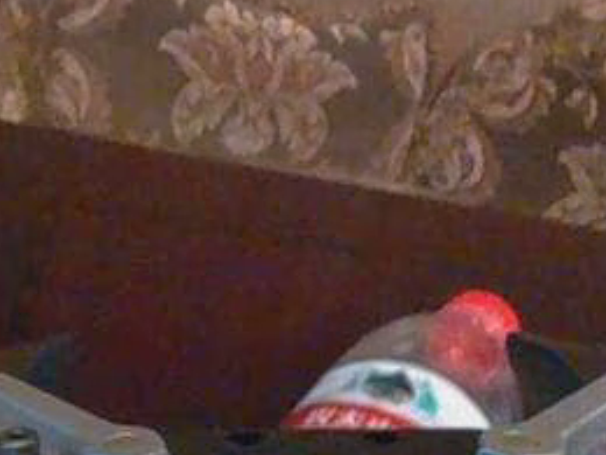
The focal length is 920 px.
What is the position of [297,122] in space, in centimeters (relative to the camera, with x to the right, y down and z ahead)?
(-1.0, -16.4, 141.3)

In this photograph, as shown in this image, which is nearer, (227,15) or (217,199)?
(217,199)

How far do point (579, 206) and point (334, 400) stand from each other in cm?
127.8

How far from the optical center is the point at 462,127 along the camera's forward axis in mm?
1472

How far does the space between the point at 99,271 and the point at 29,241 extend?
0.034 metres

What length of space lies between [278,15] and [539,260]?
40.43 inches

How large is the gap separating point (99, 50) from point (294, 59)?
30.4 cm

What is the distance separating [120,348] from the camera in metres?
0.351

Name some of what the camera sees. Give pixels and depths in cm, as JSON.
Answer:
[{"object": "bottle", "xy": [411, 383], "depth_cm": 27.0}]

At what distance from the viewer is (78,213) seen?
1.374ft

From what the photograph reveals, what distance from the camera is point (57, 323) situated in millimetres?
354

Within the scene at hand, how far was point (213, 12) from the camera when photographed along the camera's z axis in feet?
4.491

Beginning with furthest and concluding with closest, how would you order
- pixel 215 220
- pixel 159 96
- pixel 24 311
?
pixel 159 96 → pixel 215 220 → pixel 24 311

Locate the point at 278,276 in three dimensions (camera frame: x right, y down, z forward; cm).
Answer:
(-1.1, 2.1, 41.6)

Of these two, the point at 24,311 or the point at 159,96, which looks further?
the point at 159,96

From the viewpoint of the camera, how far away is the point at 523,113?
1.458m

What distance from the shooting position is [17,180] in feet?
1.402

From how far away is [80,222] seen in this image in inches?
16.29
